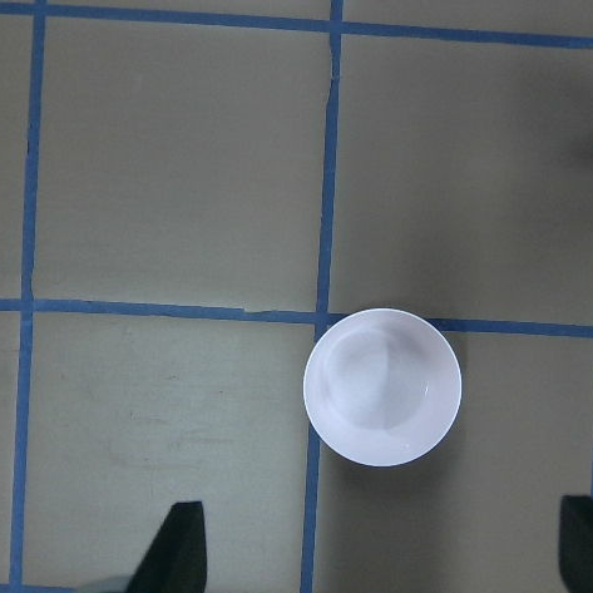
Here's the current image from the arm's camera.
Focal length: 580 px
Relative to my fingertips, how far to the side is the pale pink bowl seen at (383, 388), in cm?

2.6 cm to the right

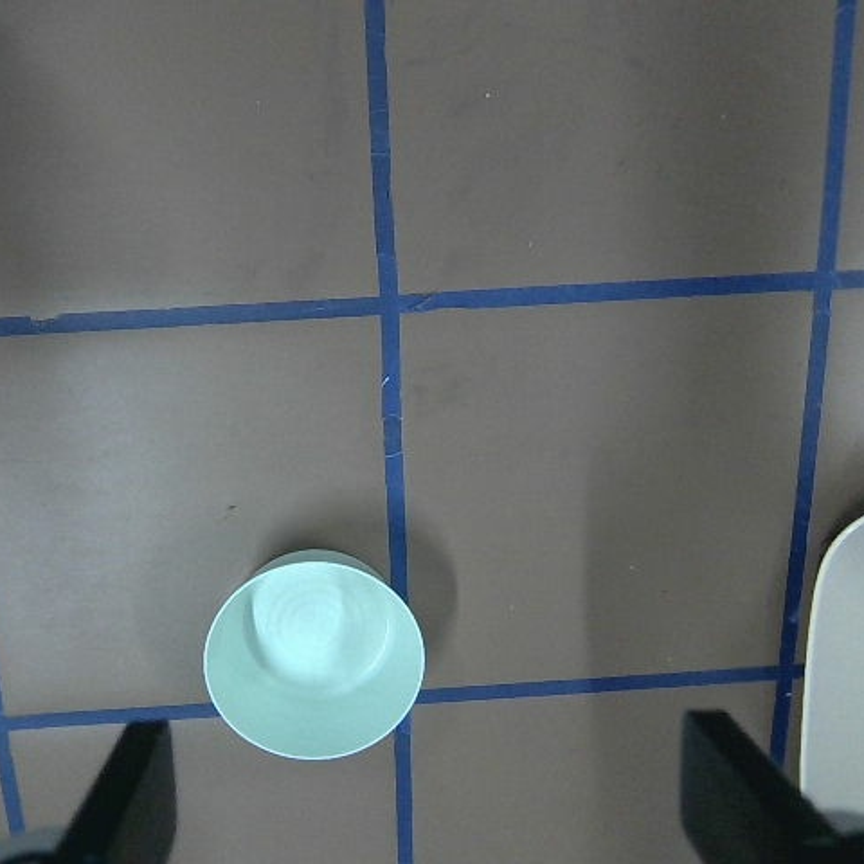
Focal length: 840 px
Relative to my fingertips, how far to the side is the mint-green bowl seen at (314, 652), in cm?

4.0 cm to the left

